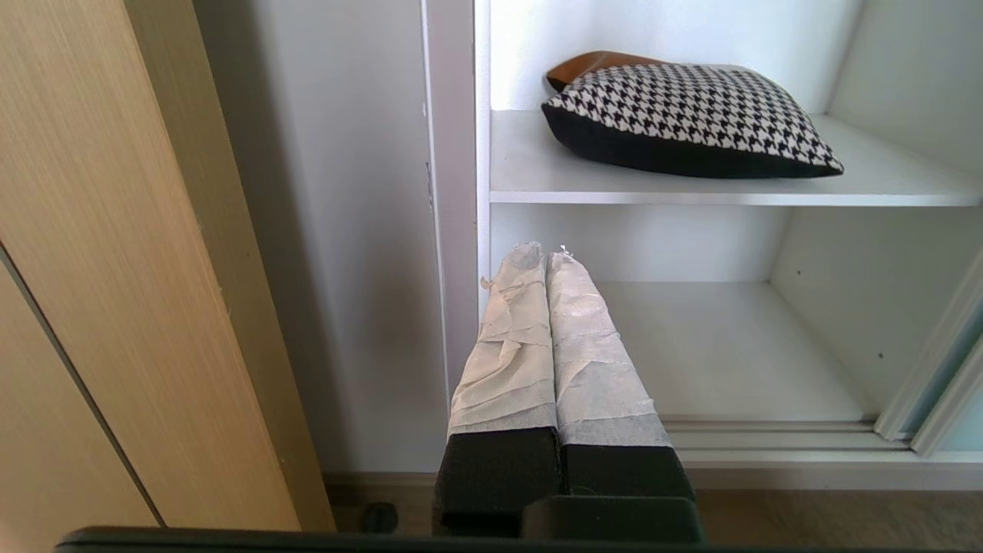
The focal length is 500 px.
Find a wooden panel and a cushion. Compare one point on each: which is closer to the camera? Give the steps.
Wooden panel: at (115, 269), depth ≈ 30.0 cm
Cushion: at (690, 115), depth ≈ 70.7 cm
Compare the depths: 30.0 < 70.7
Answer: wooden panel
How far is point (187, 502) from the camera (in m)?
0.449
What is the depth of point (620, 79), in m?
0.733
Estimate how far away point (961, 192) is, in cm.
71.2
